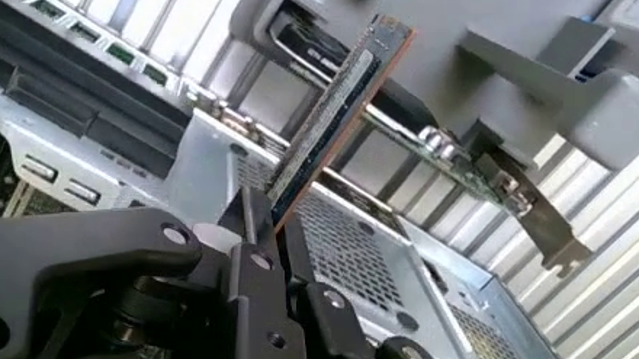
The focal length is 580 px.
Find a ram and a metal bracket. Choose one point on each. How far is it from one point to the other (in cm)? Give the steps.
Ram: pixel (333, 125), depth: about 13.9 cm
Metal bracket: pixel (552, 231), depth: about 26.9 cm
Gap across the image: about 12.7 cm
Depth gap = 26.9 - 13.9 = 13.0 cm
Straight-line distance = sqrt(gap across the image^2 + depth gap^2) = sqrt(12.7^2 + 13.0^2) = 18.2 cm
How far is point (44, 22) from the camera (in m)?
0.198
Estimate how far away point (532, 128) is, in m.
0.349
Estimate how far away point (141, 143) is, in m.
0.198
